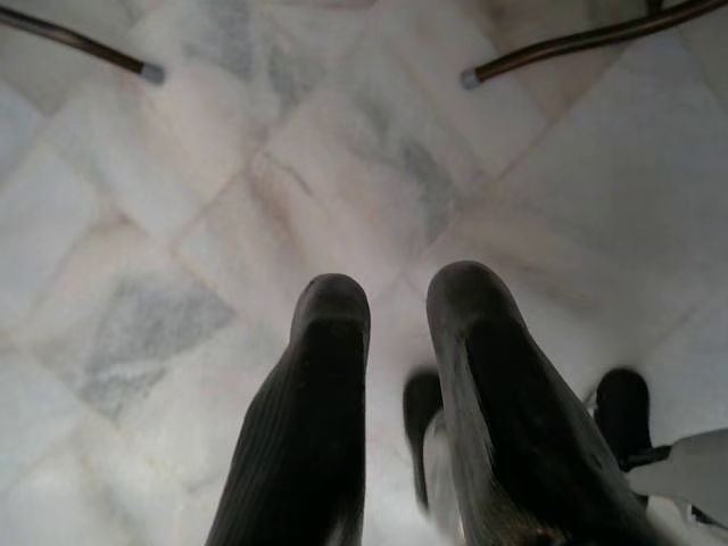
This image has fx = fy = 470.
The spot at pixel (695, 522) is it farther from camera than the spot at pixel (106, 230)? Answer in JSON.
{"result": false}

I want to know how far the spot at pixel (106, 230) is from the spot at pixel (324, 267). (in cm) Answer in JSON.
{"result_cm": 33.3}

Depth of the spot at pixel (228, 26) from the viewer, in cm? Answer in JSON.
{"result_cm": 68.5}

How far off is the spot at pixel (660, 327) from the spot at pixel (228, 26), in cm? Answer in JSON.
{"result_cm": 76.8}

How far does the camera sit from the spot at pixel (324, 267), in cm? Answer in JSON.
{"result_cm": 66.9}

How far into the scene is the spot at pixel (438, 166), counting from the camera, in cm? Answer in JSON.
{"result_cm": 66.7}

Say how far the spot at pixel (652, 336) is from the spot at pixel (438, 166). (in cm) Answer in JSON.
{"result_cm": 38.8}

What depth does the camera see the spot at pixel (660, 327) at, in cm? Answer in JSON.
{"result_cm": 65.2}

